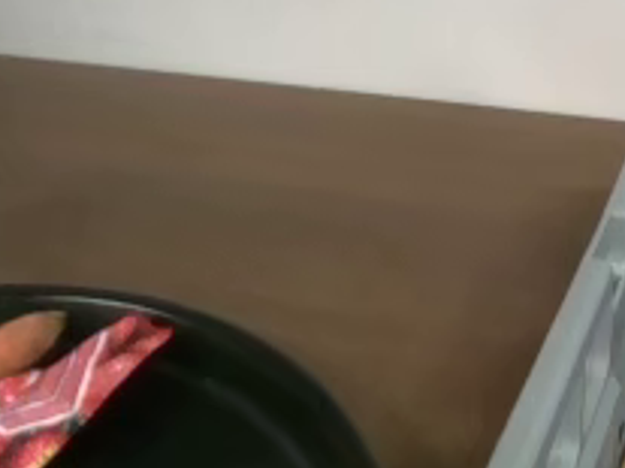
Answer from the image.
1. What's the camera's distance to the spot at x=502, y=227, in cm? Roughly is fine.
51 centimeters
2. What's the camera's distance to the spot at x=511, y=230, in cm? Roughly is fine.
50 centimeters
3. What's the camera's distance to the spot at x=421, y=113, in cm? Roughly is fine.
65 centimeters
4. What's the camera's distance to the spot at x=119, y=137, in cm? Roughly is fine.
66 centimeters
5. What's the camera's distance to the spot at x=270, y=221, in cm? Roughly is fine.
54 centimeters
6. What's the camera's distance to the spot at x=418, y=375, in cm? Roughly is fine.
41 centimeters
